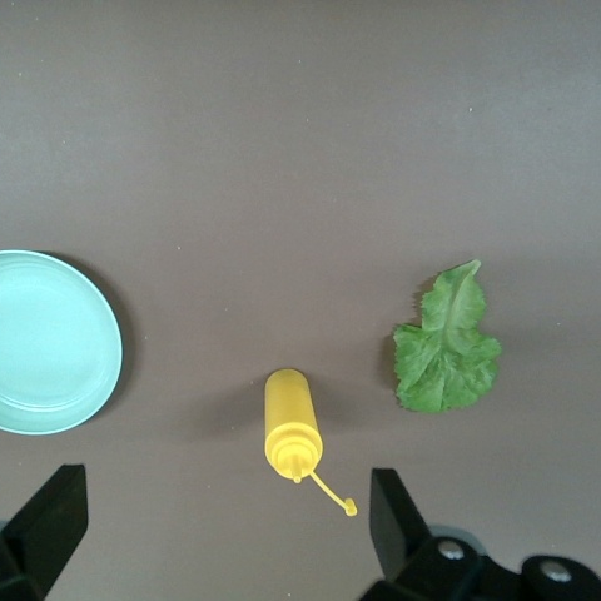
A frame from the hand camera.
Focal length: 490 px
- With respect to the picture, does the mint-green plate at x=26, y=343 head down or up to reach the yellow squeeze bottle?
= down
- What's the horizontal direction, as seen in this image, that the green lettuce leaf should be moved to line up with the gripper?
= left
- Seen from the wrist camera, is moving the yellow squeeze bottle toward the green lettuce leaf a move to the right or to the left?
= right
